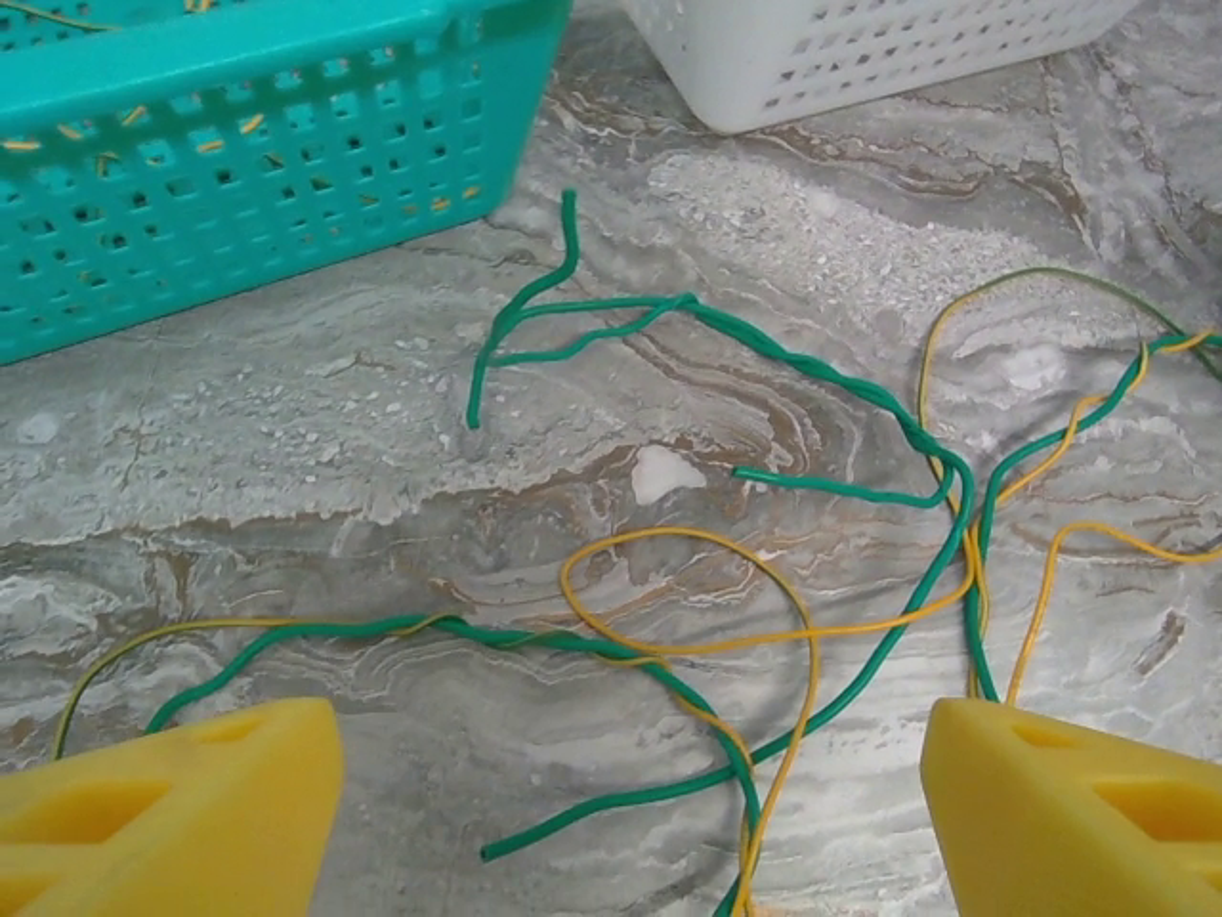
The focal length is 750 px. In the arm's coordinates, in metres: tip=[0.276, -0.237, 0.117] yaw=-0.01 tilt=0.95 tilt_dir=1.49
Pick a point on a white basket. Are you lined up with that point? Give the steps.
White basket: pixel (749, 62)
Spot straight below the gripper: (592, 800)
Offset right in the image ≈ 0.043 m
Offset up in the image ≈ 0.212 m
Image right, in the arm's axes = (cos(yaw), sin(yaw)) = (cos(-0.01), sin(-0.01)) = (1.000, -0.010)
Image up, in the arm's axes = (-sin(yaw), cos(yaw)) = (0.010, 1.000)
Move = offset right * image right + offset up * image up = 0.043 * (1.000, -0.010) + 0.212 * (0.010, 1.000) = (0.045, 0.212) m
New position = tip + move = (0.276, -0.237) + (0.045, 0.212) = (0.321, -0.025) m
Length of the move = sqrt(0.045^2 + 0.212^2) = 0.217 m
Lined up (within 0.02 m)? 0.217 >= 0.02, so no
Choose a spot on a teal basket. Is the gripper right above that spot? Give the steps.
Teal basket: pixel (197, 157)
Spot straight below the gripper: (592, 800)
Offset right in the image ≈ -0.096 m
Offset up in the image ≈ 0.126 m
Image right, in the arm's axes = (cos(yaw), sin(yaw)) = (cos(-0.01), sin(-0.01)) = (1.000, -0.010)
Image up, in the arm's axes = (-sin(yaw), cos(yaw)) = (0.010, 1.000)
Move = offset right * image right + offset up * image up = -0.096 * (1.000, -0.010) + 0.126 * (0.010, 1.000) = (-0.095, 0.127) m
New position = tip + move = (0.276, -0.237) + (-0.095, 0.127) = (0.181, -0.110) m
Length of the move = sqrt((-0.095)^2 + 0.127^2) = 0.159 m
Lined up (within 0.02 m)? 0.159 >= 0.02, so no
